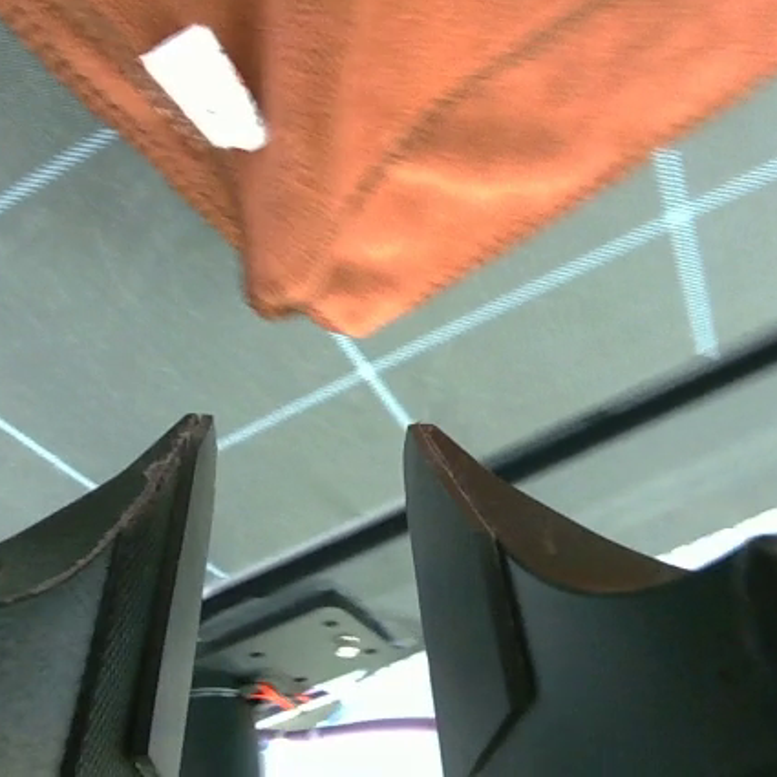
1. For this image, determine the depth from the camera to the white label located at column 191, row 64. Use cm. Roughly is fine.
14 cm
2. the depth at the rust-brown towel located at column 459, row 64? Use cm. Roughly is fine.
16 cm
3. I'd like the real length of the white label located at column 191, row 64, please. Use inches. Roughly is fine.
1 in
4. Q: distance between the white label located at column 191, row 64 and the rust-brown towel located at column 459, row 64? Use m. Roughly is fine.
0.06 m
